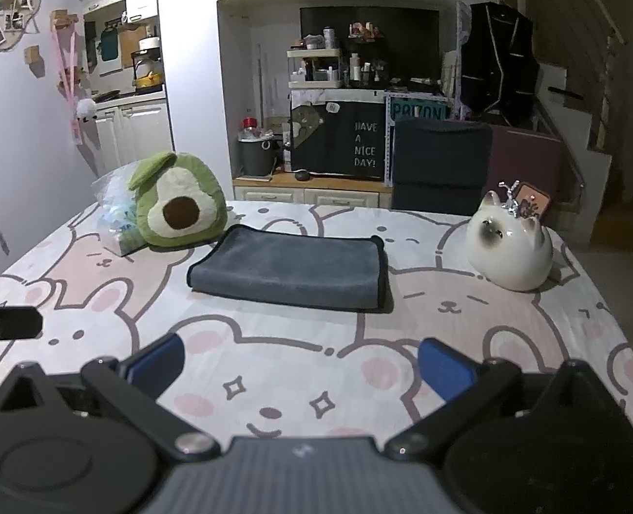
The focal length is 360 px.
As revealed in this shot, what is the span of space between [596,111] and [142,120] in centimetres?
317.9

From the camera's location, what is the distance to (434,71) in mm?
2195

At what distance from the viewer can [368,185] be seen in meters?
2.332

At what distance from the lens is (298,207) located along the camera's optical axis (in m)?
0.814

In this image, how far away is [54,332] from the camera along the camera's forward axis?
17.91 inches

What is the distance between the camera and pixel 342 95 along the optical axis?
211.7 cm

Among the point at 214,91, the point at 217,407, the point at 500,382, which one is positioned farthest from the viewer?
the point at 214,91

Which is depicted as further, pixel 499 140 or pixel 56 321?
pixel 499 140

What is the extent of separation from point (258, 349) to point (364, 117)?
200.8cm

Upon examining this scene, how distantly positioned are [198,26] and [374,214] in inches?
78.05

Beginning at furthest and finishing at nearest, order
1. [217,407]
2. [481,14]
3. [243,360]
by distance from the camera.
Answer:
[481,14] > [243,360] > [217,407]

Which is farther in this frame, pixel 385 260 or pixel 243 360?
pixel 385 260

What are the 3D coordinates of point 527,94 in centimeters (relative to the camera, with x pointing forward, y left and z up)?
(171.1, -124.8, 94.7)

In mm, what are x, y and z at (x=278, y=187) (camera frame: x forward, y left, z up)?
(2415, 256, 469)

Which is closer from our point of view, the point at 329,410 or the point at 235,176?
the point at 329,410

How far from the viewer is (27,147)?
0.877m

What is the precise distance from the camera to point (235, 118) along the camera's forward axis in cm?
234.9

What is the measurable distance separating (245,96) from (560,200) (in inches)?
92.39

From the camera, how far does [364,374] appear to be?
0.414m

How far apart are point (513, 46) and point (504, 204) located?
1.716 m

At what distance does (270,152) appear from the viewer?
2446mm

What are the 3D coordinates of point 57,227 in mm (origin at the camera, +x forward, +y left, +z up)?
(1071, 938, 109)

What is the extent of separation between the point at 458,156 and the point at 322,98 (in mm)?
1185
